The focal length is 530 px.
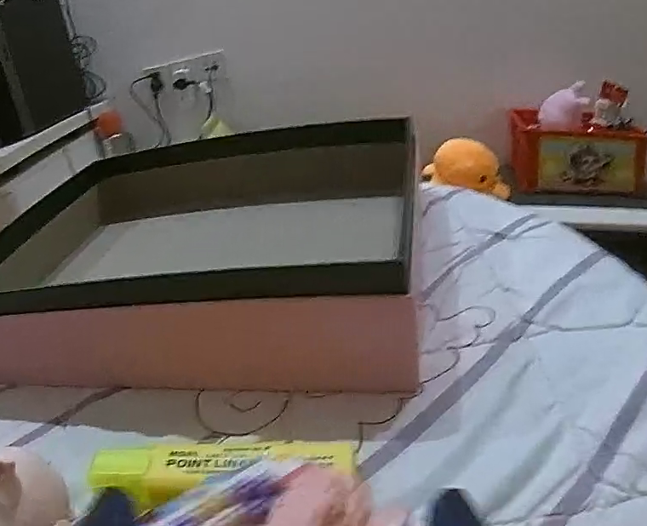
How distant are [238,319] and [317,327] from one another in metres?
0.03

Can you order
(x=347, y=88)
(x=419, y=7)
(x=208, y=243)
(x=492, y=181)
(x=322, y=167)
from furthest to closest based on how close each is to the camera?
1. (x=347, y=88)
2. (x=419, y=7)
3. (x=492, y=181)
4. (x=322, y=167)
5. (x=208, y=243)

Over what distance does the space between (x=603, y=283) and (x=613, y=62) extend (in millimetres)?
1211

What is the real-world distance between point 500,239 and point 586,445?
0.531 feet

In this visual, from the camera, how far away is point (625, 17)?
107.8cm

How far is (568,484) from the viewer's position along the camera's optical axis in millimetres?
148

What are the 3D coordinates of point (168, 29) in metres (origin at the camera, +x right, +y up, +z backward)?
(-0.395, 0.651, -1.284)

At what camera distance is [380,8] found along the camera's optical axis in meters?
1.20

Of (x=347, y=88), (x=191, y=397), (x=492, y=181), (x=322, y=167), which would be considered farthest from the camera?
(x=347, y=88)

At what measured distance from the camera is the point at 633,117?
119.6 cm

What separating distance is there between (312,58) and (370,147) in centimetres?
100.4

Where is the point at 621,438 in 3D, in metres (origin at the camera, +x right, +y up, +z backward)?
(0.109, -0.057, -0.160)

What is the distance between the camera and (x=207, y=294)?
199 mm

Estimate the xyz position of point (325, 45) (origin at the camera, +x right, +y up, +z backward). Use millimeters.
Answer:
(14, 559, -1260)

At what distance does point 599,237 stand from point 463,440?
3.267ft

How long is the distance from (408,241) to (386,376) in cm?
5.3

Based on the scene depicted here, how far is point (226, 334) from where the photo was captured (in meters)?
0.20

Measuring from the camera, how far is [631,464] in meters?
0.15

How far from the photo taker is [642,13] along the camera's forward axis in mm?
1059

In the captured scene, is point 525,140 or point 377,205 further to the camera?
point 525,140

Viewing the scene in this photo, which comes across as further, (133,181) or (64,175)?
(64,175)

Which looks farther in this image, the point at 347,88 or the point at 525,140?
the point at 347,88

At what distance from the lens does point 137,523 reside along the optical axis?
0.09 m
